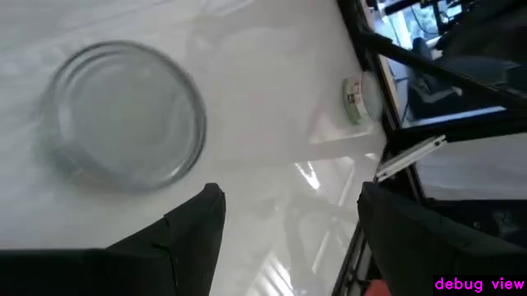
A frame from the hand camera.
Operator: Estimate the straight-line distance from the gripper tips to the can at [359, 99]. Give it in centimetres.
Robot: ~37.0 cm.
